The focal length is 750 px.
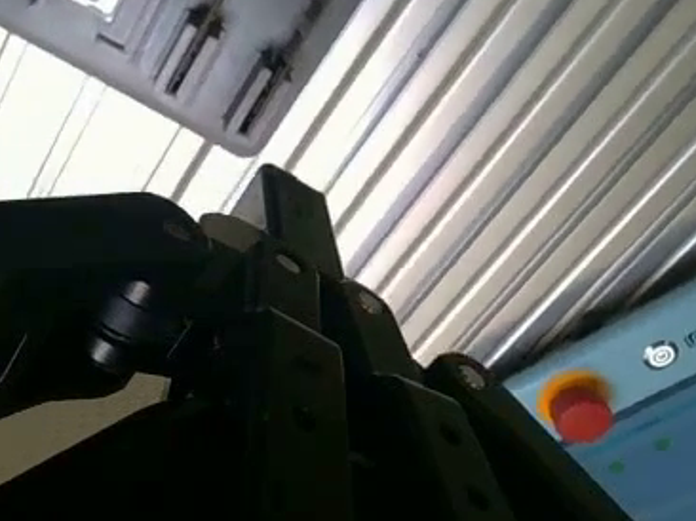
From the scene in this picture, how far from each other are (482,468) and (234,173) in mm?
289

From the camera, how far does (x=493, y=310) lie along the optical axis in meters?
0.420

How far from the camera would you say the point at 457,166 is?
1.229 ft

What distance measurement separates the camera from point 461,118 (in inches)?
14.27

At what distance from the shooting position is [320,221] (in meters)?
0.149

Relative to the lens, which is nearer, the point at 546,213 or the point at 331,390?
the point at 331,390

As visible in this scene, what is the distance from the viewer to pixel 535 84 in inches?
14.09

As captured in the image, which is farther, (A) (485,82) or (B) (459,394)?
(A) (485,82)

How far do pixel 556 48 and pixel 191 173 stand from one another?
17.9 centimetres

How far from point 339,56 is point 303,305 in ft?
0.823

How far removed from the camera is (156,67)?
0.320 metres

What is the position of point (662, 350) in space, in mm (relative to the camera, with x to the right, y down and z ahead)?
(157, 45, 401)

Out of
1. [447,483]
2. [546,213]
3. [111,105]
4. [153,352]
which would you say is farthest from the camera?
[546,213]

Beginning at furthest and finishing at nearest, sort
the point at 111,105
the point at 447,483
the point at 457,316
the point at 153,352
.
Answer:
1. the point at 457,316
2. the point at 111,105
3. the point at 153,352
4. the point at 447,483

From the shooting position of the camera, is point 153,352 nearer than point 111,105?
Yes

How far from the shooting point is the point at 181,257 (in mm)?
104

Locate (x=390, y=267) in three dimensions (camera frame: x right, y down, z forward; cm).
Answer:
(2.1, 0.3, 39.9)

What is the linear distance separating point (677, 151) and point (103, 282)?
1.149ft

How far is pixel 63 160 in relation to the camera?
1.145 ft

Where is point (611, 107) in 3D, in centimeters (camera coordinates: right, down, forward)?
(12.3, -7.2, 36.8)

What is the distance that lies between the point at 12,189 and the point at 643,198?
1.033ft

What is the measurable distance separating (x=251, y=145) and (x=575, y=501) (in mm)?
252

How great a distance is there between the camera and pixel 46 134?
34.1 cm
